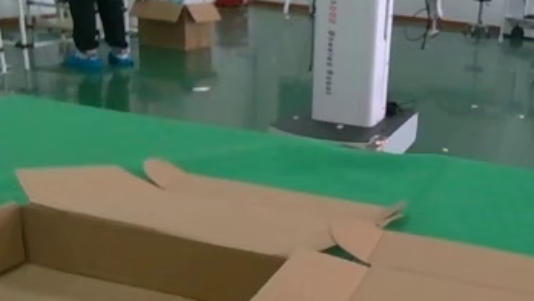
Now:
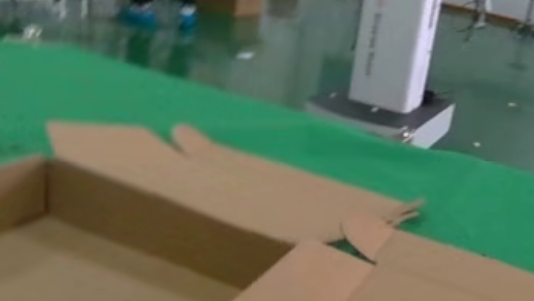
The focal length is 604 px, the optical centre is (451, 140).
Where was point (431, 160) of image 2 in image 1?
[406, 164]
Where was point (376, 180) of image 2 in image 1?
[356, 189]
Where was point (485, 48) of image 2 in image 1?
[441, 54]
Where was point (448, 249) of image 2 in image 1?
[439, 243]
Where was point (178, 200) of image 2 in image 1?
[163, 229]
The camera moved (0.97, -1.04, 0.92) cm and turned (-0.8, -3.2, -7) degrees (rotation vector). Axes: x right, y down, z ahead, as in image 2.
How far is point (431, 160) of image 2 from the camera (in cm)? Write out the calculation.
In image 1: (406, 164)
Lens distortion: small
Without the rotation = (406, 164) rotated by (0.8, 3.2, 7) degrees = (438, 152)
Shift in y = 152 - 160 = -8 px, too small to triangulate
Depth by eye ≈ 78.4 cm
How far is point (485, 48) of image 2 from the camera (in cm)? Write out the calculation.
In image 1: (441, 54)
Lens distortion: small
Without the rotation = (441, 54) rotated by (0.8, 3.2, 7) degrees = (486, 47)
Shift in x = 486 - 485 = 1 px, too small to triangulate
Depth by eye ≈ 569.6 cm
